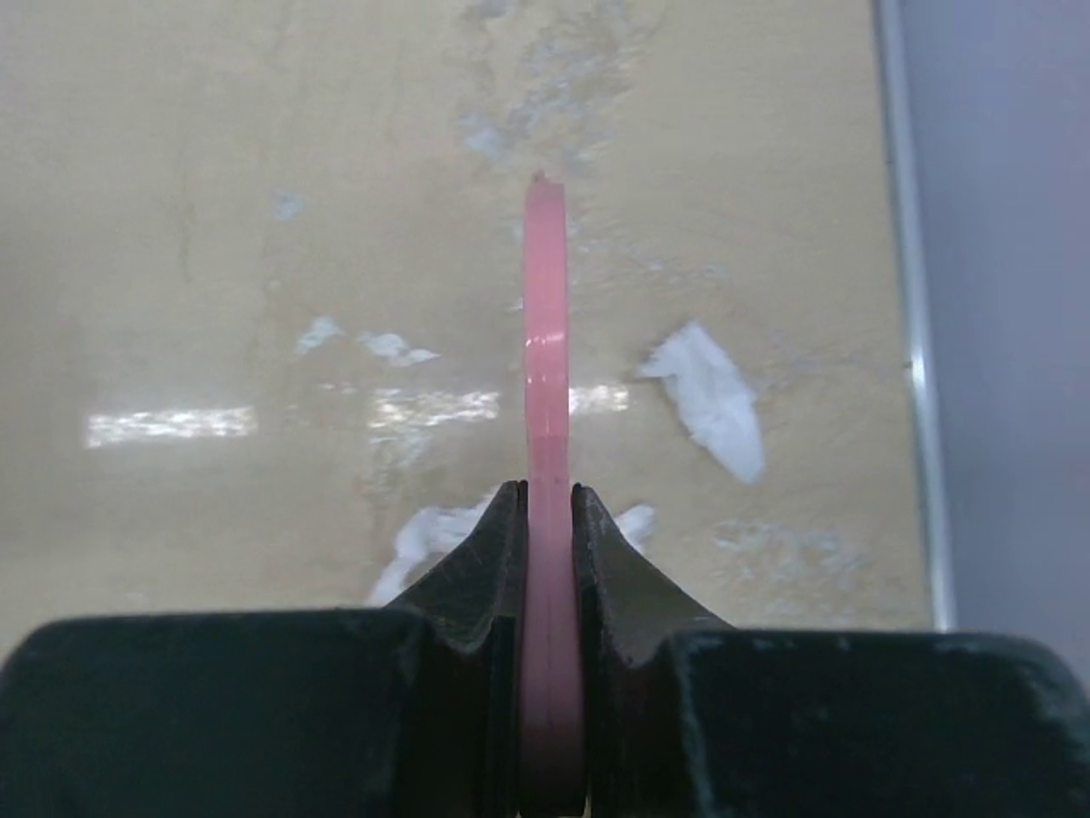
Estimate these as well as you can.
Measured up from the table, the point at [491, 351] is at 0.000 m.
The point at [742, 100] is 0.000 m above the table.
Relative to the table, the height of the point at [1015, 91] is 0.043 m.
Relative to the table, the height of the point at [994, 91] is 0.030 m.
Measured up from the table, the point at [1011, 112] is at 0.040 m.
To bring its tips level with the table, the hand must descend 0.210 m.
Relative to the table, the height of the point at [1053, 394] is 0.050 m.
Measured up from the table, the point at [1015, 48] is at 0.045 m.
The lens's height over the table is 0.359 m.
